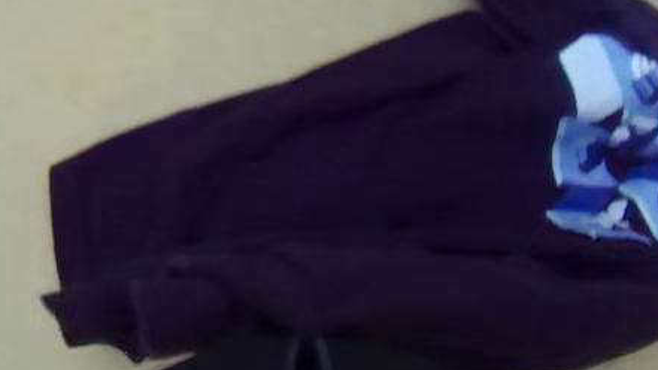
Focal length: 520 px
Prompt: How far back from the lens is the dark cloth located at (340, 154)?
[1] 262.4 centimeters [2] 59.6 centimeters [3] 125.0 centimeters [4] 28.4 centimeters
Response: [4]

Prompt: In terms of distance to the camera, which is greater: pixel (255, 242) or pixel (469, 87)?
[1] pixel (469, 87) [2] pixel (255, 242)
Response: [1]

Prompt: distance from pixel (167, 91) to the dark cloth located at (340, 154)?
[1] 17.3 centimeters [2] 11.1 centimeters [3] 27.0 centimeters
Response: [2]

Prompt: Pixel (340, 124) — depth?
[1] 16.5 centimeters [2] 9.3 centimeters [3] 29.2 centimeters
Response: [3]

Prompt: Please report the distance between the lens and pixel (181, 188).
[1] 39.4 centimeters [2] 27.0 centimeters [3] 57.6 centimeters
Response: [2]

